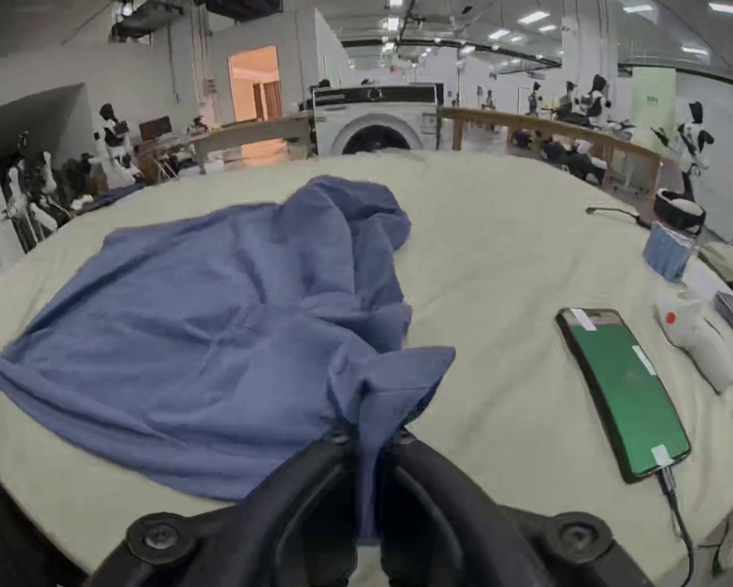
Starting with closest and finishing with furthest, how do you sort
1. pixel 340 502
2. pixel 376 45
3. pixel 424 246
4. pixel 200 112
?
pixel 340 502 < pixel 424 246 < pixel 200 112 < pixel 376 45

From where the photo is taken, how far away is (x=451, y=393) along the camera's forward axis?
17.9 centimetres

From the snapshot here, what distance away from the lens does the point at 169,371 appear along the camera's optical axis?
7.35 inches

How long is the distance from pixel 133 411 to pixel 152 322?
0.107 metres

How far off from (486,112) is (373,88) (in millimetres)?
538

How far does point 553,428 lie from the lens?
14.8 centimetres

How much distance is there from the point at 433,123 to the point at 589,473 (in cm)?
143.2

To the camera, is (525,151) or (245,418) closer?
(245,418)

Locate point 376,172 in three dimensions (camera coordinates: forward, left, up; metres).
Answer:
(0.658, -0.024, 0.292)

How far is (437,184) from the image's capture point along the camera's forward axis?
0.553m

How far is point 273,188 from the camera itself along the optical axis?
61.1 cm

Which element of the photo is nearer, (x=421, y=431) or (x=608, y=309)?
(x=421, y=431)

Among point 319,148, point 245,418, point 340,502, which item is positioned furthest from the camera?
point 319,148

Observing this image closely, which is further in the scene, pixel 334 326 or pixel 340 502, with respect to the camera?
pixel 334 326

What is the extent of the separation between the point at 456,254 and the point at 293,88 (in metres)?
6.409

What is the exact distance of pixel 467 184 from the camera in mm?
554

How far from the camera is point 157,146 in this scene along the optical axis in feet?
11.482

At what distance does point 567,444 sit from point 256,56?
7.061 m

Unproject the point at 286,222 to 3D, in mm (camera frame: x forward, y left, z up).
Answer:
(354, 103, 92)

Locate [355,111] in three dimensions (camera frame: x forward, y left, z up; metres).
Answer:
(1.179, 0.054, 0.852)

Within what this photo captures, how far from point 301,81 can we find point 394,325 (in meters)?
6.495

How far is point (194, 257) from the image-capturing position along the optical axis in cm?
33.1

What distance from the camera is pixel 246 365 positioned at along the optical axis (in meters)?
0.182
